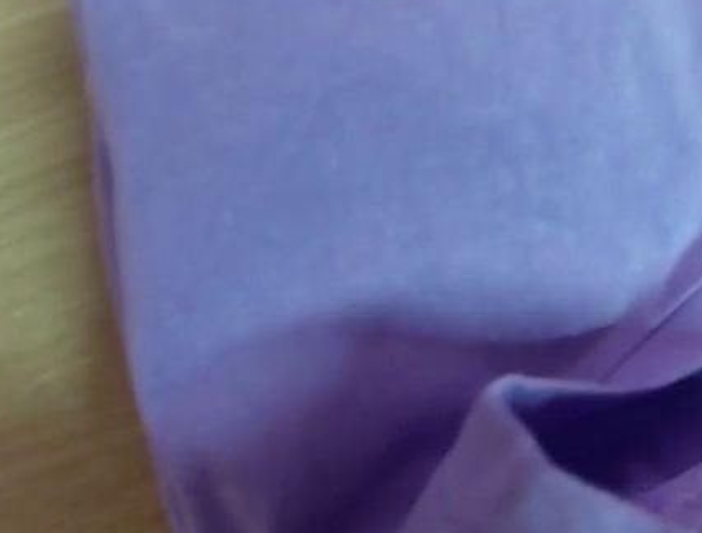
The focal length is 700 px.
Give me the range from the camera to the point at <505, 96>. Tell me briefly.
Close to 0.110m.
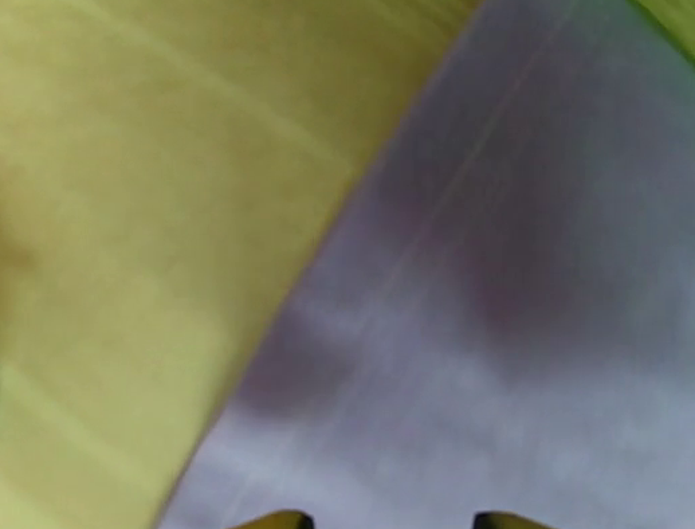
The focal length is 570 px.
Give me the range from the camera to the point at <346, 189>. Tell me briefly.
Close to 0.106m.
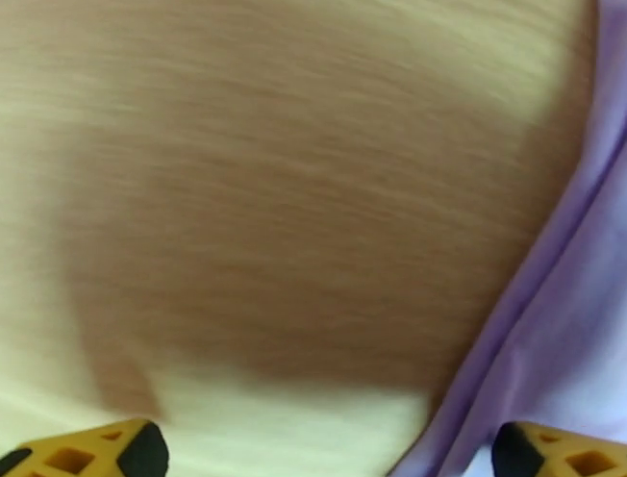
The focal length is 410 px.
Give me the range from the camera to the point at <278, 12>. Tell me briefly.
Close to 0.070m.
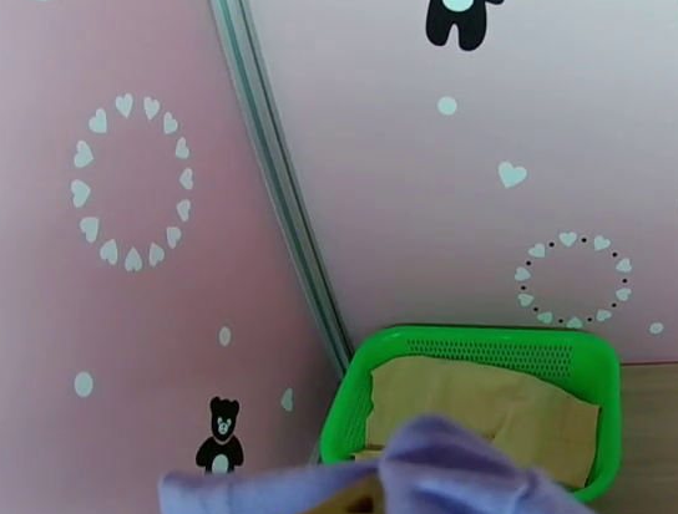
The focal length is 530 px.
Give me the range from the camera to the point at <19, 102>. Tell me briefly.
Close to 0.342m.
